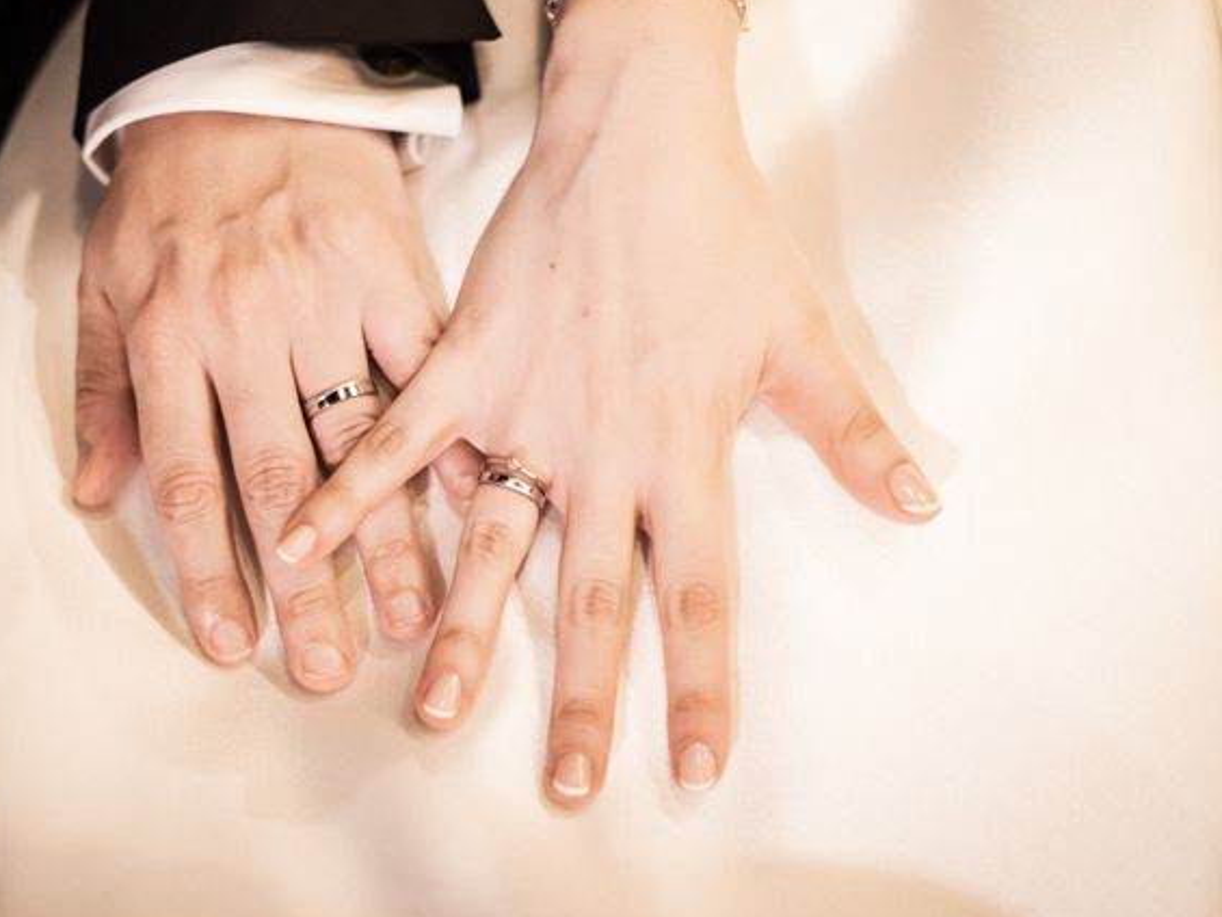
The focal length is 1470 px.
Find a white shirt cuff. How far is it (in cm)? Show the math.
Location: (277, 96)
Edges: (91, 113), (459, 96)
Size in the image = √((459 − 91)² + (113 − 96)²) = 368 px
Real size ≈ 9.3 cm
Depth = focal length × real size / size in the image = 1470 × 9.3 / 368 = 37.1 cm
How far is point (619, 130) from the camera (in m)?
0.35
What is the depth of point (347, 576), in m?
0.34
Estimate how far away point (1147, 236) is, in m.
0.34
